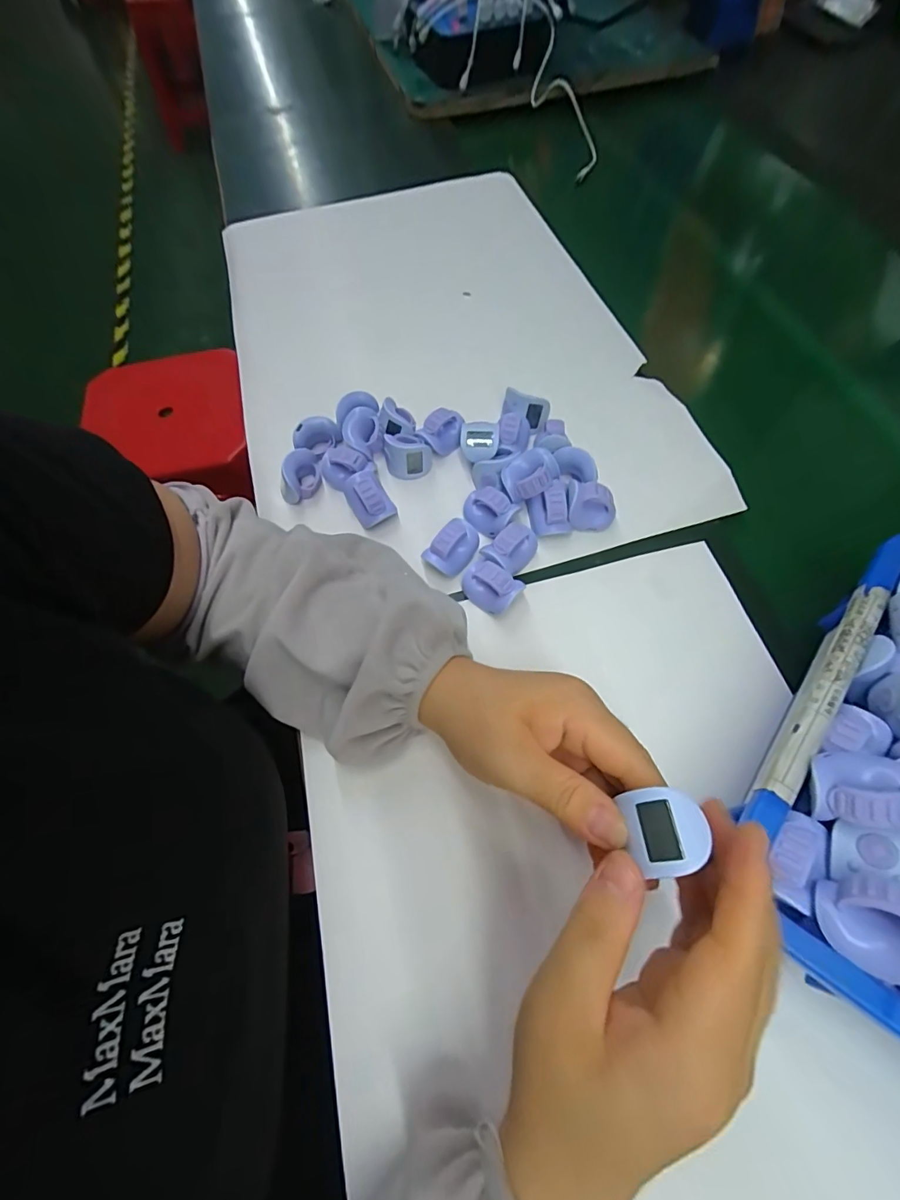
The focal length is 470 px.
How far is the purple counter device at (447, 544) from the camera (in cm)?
34.1
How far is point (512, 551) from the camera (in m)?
0.324
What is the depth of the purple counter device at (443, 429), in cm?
38.8
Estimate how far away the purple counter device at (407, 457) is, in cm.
38.1
